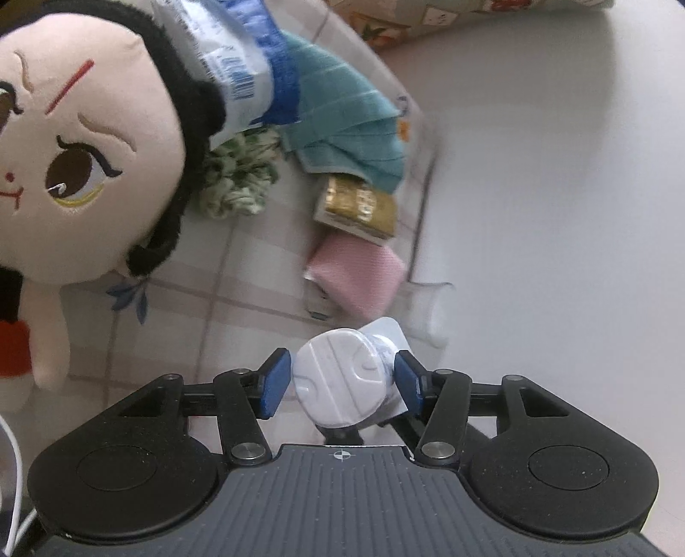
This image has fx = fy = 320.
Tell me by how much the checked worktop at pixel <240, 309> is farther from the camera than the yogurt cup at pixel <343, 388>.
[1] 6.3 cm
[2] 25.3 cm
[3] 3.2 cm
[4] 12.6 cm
4
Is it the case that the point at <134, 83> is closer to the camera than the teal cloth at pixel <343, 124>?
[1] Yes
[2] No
1
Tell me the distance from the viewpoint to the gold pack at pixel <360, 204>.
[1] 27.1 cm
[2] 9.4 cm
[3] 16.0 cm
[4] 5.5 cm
1
